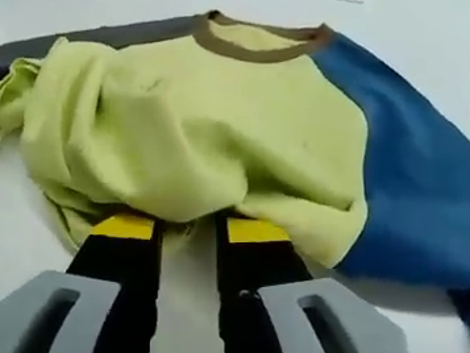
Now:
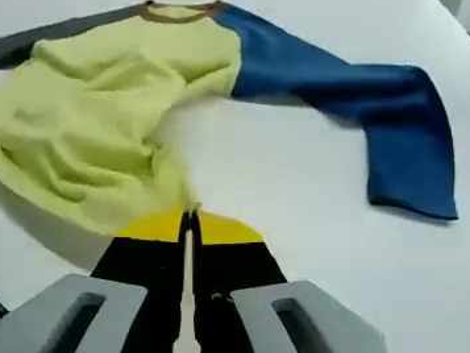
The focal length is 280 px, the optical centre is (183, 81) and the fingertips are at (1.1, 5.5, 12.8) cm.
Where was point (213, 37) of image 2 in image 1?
[317, 103]
